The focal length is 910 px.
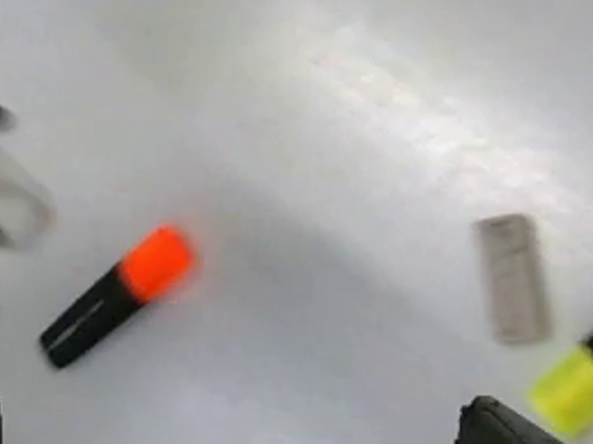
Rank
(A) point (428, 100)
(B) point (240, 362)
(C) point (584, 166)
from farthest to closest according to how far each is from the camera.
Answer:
(B) point (240, 362), (A) point (428, 100), (C) point (584, 166)

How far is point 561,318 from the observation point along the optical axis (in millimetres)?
387

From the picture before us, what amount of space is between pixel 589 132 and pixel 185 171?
200mm

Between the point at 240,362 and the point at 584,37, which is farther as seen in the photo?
the point at 240,362

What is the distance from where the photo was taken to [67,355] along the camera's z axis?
0.484 m

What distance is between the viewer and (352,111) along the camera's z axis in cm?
43.5

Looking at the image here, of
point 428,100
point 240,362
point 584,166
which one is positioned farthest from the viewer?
point 240,362

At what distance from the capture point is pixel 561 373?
373mm

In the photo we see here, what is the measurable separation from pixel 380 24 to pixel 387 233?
0.098 meters

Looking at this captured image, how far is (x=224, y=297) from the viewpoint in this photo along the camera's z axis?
0.457 metres

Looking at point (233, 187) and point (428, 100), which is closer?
point (428, 100)

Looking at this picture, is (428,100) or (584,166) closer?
(584,166)

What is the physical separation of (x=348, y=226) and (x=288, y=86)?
0.077 metres

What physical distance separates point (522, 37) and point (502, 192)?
6.7cm

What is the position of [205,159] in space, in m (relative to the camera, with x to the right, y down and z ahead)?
(-0.047, -0.031, 0.467)

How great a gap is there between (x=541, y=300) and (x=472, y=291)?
3.1 centimetres

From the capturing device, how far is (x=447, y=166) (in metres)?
0.414

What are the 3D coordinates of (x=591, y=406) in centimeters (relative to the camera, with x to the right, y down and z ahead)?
(12.1, 7.5, 36.8)

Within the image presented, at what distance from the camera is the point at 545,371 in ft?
1.274

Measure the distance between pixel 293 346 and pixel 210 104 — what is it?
0.430 feet

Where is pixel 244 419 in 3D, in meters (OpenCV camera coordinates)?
(-0.026, 0.100, 0.448)

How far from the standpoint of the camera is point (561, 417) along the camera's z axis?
0.371m

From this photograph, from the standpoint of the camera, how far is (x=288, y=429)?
0.437 m
